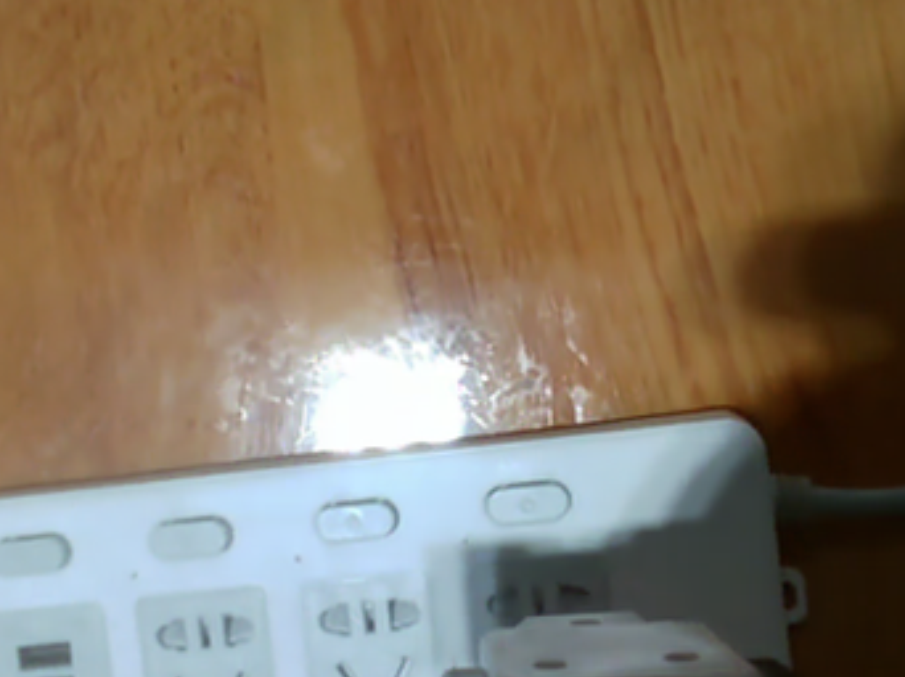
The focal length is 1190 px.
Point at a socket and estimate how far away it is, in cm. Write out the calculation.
Position in the image: (207, 643)
Edge pixels: (145, 664), (271, 650)
Size in pixels = √((271 - 145)² + (664 - 650)²) = 127 px
Actual size ≈ 3.2 cm
Distance = focal length × actual size / size in pixels = 1190 × 3.2 / 127 = 30.0 cm
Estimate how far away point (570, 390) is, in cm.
31.8
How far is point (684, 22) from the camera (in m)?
0.313
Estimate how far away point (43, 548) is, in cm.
30.1
